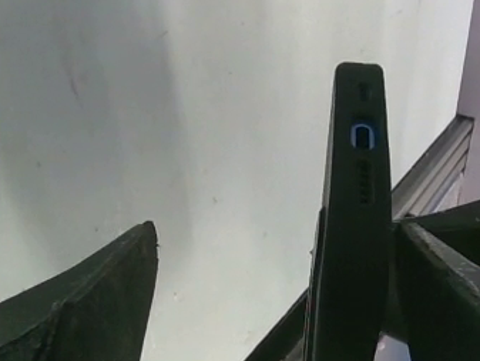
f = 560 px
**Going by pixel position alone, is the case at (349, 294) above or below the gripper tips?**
In the picture, the case at (349, 294) is below the gripper tips.

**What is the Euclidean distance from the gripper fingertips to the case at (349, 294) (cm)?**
Around 4.7 cm to the case at (349, 294).

